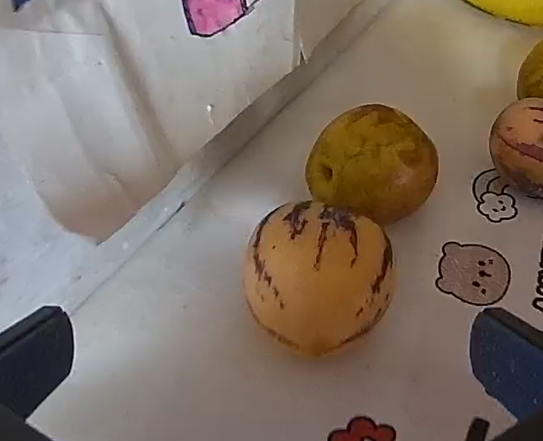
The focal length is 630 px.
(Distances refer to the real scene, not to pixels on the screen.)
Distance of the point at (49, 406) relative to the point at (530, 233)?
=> around 21.9 centimeters
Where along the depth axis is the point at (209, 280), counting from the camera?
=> around 24.5 centimeters
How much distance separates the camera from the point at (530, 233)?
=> around 27.6 centimeters
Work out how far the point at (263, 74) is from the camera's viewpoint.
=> around 29.2 centimeters
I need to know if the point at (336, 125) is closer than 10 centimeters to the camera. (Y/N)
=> N
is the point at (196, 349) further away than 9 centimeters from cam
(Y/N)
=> Y
